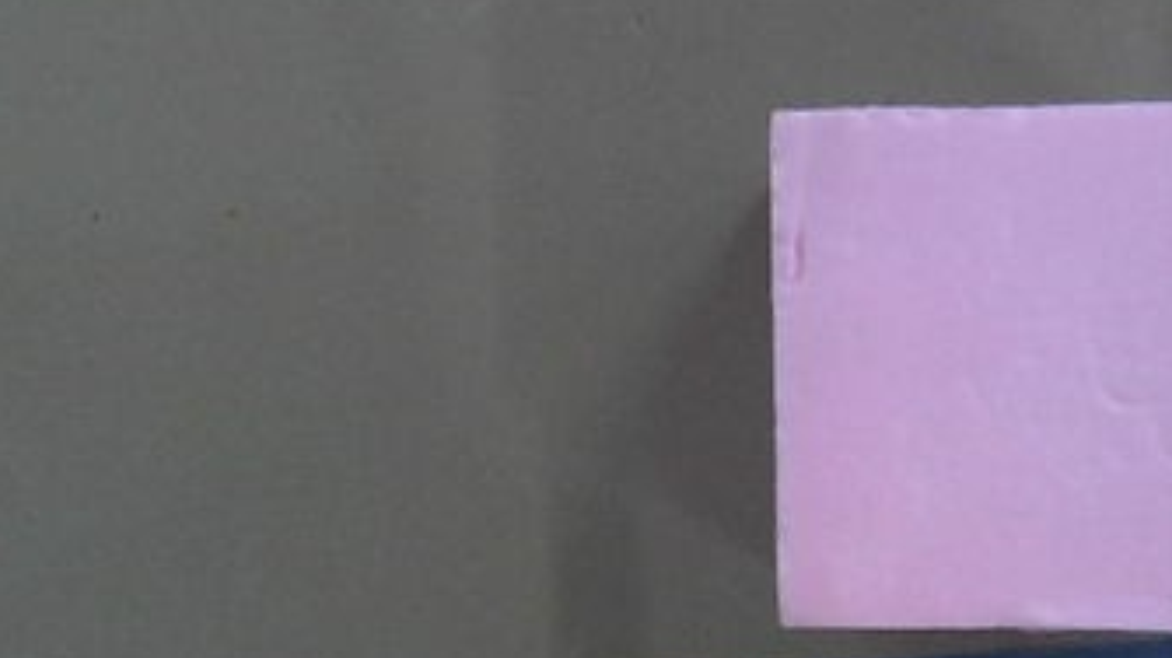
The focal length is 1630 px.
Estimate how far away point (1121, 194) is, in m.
0.183
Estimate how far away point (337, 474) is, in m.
0.246
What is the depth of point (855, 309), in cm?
18.4
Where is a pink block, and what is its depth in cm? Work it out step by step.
Position in the image: (1047, 313)
Edges: (1045, 105), (1051, 626)
Apparent span = √((1051 − 1045)² + (626 − 105)²) = 521 px
Actual span ≈ 5.9 cm
Distance = focal length × actual span / apparent span = 1630 × 5.9 / 521 = 18.5 cm
